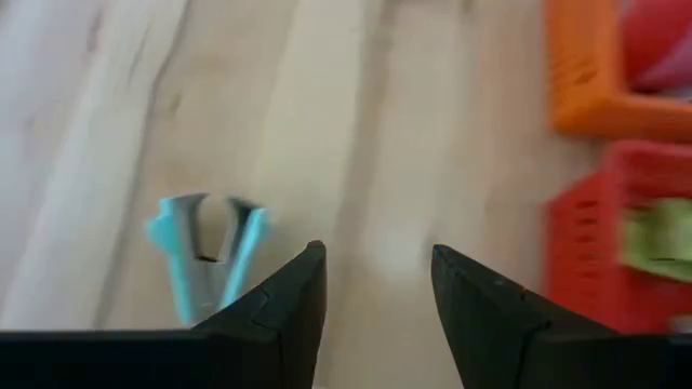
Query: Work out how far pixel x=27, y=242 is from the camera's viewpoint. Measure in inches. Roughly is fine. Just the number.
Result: 8
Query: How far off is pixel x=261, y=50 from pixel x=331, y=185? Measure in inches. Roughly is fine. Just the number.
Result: 4
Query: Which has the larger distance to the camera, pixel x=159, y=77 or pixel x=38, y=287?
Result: pixel x=159, y=77
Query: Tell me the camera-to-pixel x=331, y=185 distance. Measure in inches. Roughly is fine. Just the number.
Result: 9
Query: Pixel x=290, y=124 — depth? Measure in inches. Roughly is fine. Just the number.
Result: 9
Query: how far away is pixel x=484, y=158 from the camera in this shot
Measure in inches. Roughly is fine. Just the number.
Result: 9
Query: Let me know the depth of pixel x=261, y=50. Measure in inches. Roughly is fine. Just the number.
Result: 10
